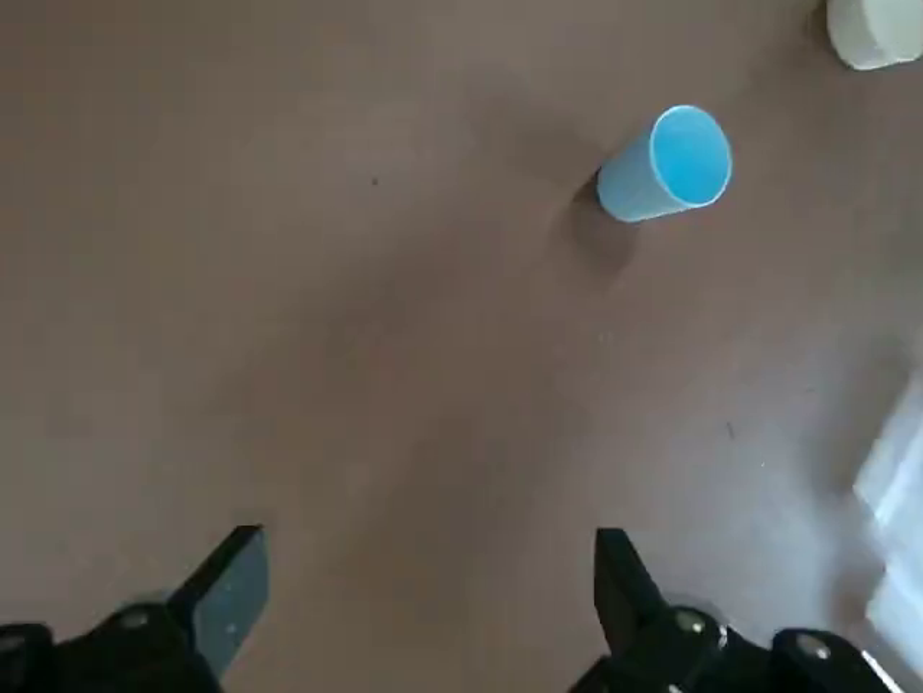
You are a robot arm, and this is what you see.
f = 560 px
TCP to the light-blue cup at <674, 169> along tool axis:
12.9 inches
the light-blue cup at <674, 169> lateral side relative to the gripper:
Right
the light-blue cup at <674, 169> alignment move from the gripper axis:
Right 6.9 inches / up 6.4 inches
